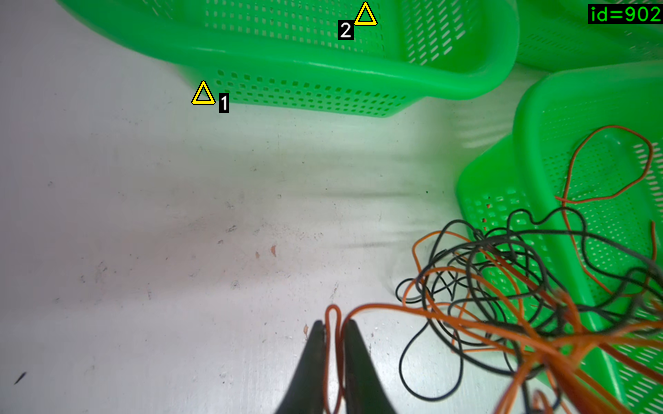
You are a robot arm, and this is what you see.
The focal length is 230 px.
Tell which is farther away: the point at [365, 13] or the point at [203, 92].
The point at [365, 13]
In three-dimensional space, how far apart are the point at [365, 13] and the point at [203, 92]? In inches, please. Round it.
7 inches
